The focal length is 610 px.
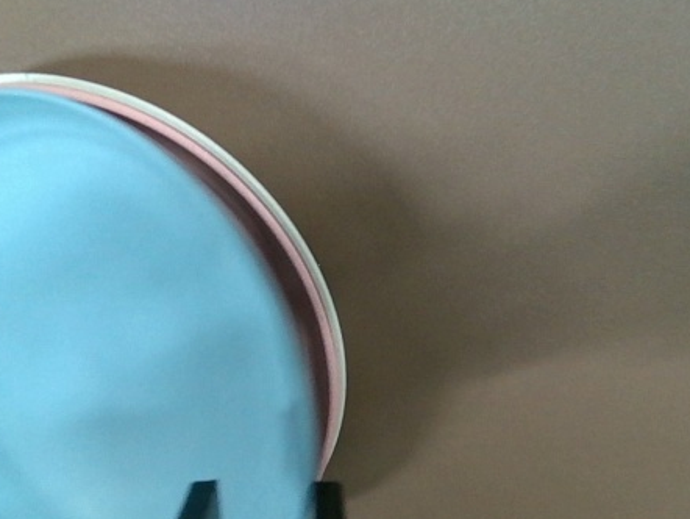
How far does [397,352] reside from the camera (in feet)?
0.72

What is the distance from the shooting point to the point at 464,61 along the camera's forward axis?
0.614 ft

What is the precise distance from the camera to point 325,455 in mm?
200

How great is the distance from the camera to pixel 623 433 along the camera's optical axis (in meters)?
0.22

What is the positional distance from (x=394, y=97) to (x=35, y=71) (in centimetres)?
12.3

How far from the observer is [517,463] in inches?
8.98

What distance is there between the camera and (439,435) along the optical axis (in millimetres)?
227

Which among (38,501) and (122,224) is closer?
(122,224)

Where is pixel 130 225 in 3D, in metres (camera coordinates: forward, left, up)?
(0.193, 0.070, 0.011)

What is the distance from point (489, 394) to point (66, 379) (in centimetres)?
15.6

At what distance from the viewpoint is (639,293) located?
0.670ft

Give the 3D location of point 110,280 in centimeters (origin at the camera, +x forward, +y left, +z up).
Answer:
(20.3, 8.1, -0.7)

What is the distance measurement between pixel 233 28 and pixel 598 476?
20.3 cm

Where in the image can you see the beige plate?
[256, 180]

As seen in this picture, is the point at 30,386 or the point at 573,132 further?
the point at 30,386

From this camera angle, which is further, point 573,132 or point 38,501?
point 38,501

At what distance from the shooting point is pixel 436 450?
0.23 m

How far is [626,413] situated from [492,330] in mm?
58
